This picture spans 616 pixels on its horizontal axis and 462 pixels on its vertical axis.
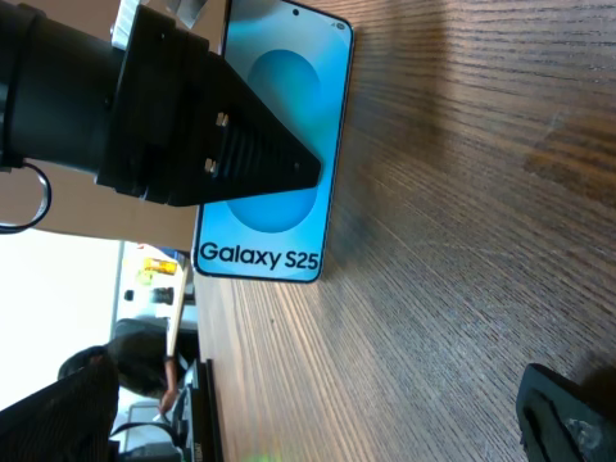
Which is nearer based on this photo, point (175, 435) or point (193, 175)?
point (193, 175)

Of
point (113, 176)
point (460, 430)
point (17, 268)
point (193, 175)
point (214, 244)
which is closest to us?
point (460, 430)

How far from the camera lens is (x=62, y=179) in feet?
2.56

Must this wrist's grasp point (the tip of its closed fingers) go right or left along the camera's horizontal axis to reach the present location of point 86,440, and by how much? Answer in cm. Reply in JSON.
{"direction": "left", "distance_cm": 4.7}

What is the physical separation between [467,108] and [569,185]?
0.161 ft

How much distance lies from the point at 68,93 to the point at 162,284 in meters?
2.46

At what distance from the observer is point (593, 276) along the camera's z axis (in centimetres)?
9.1

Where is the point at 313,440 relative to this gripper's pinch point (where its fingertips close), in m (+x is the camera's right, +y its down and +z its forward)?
(0.001, 0.074, 0.120)

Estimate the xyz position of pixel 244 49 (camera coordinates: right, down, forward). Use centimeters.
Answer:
(-3.1, -8.9, 20.5)

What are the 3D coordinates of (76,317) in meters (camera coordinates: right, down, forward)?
(-1.638, 0.614, 2.976)

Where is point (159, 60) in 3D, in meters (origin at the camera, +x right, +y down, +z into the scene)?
(-0.052, -0.060, 0.147)

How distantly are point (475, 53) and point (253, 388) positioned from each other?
285mm

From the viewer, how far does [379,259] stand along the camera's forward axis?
0.579 feet

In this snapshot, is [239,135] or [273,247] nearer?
[239,135]

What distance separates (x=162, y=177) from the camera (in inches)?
6.62

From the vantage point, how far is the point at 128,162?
0.15m

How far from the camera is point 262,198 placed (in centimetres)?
21.6

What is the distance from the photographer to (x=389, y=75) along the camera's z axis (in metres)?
0.19

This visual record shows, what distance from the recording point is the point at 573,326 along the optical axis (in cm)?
9.4

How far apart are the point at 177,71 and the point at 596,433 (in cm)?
15.7

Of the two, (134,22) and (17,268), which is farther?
(17,268)

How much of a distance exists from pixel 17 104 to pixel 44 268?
3262mm

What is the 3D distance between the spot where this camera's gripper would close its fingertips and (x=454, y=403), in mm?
56

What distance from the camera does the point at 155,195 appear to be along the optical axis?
16.9cm

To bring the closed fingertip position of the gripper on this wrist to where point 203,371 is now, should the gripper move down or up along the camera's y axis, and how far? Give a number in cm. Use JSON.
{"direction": "down", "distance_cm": 13.4}

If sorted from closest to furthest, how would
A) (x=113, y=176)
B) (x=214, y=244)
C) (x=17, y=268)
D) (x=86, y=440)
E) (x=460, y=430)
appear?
(x=86, y=440) < (x=460, y=430) < (x=113, y=176) < (x=214, y=244) < (x=17, y=268)

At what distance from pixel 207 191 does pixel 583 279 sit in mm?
141
